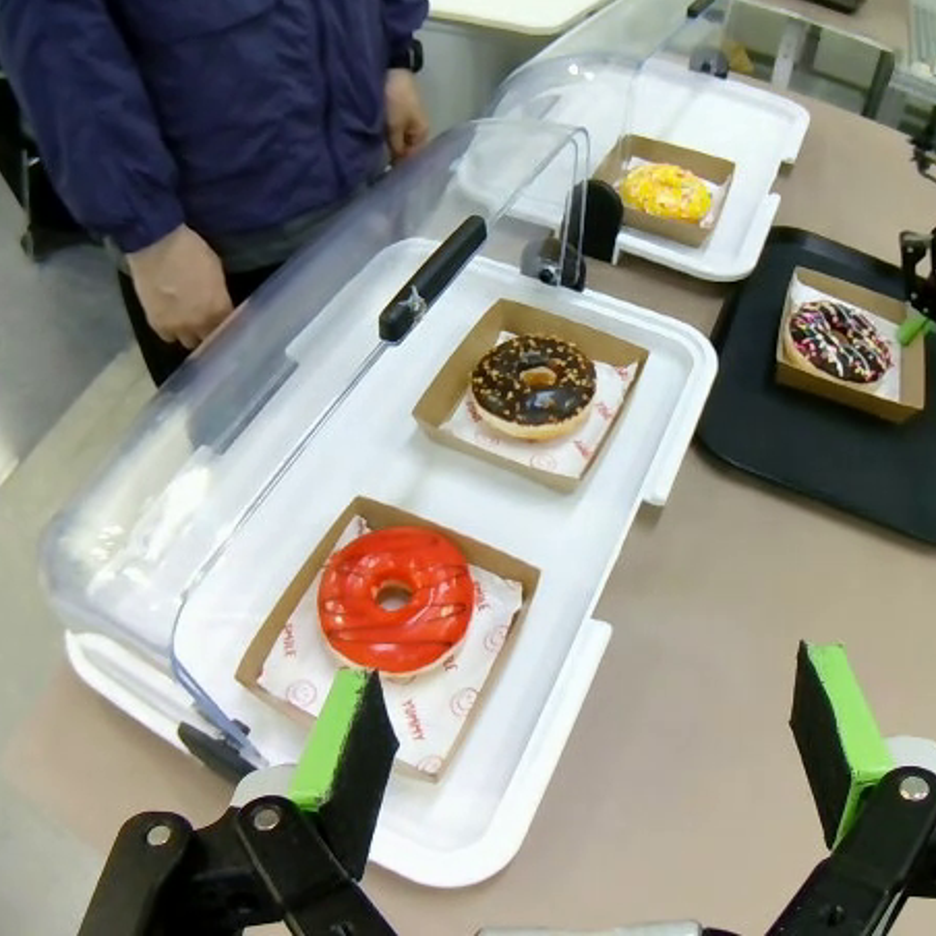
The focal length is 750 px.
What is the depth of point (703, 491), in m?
0.54
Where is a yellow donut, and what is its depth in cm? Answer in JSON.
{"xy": [657, 189], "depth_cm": 71.2}
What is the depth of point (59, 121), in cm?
42.1
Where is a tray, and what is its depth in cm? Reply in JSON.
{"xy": [914, 479], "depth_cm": 56.2}
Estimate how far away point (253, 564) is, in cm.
46.0
